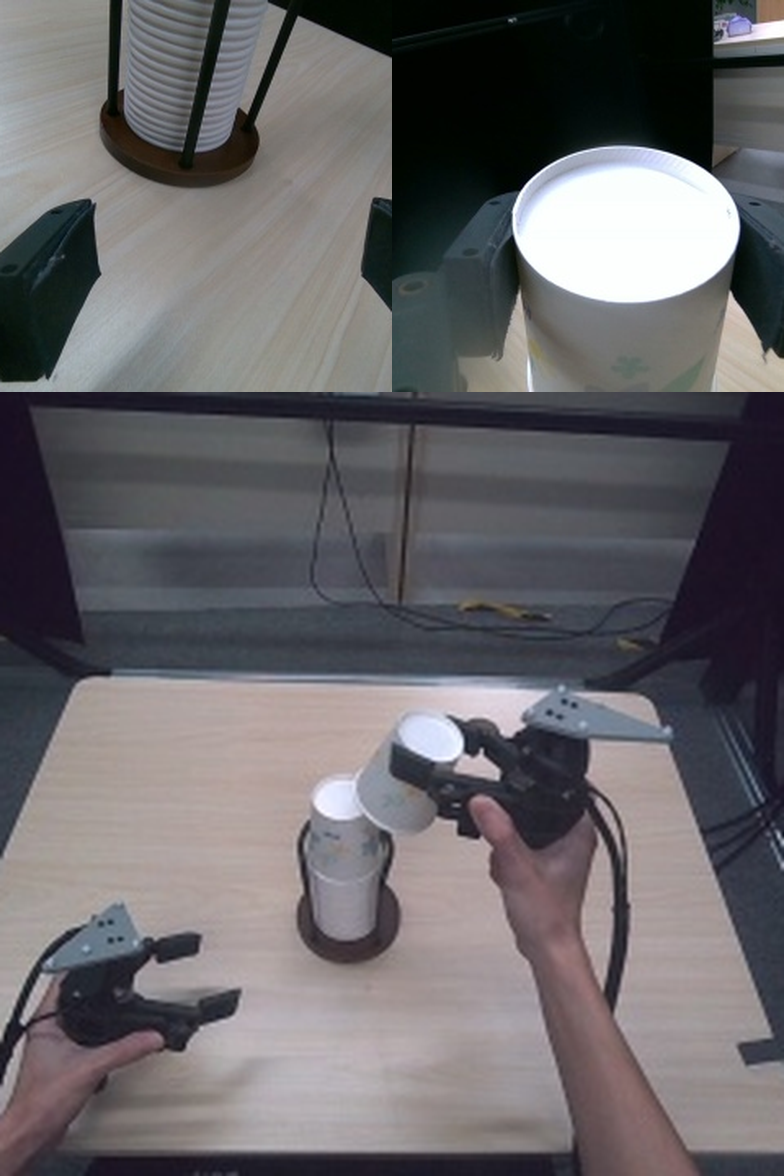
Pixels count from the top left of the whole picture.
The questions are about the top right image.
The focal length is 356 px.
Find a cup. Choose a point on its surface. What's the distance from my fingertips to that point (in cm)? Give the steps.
Where the fingertips would meet: at (616, 216), depth ~ 11.2 cm
Cup: at (628, 269), depth ~ 7.7 cm
Forward = object depth - fingertip depth = 7.7 - 11.2 = -3.5 cm
Right of the fingertips ~ 0.0 cm
Down from the fingertips ~ 1.0 cm
Straight-line distance = sqrt(forward**2 + right**2 + down**2) = sqrt((-3.5)**2 + 0.0**2 + 1.0**2) = 3.6 cm
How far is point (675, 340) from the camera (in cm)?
7.5
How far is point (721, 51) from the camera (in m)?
1.54
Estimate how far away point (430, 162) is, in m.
0.84
